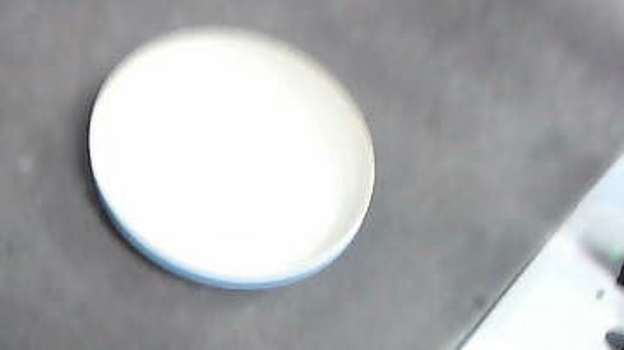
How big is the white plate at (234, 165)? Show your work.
Physical span ~ 20.4 cm
Edge pixels: (91, 157), (371, 157)
Span in the image = 371 - 91 = 280 px
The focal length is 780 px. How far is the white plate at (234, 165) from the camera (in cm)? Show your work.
Distance = focal length * physical span / span in the image = 780 * 20.4 / 280 = 56.8 cm
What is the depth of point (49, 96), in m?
0.587
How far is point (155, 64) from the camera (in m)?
0.586
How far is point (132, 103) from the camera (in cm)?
57.2
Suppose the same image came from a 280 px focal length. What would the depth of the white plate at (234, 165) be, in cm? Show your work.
Distance = focal length * physical span / span in the image = 280 * 20.4 / 280 = 20.4 cm
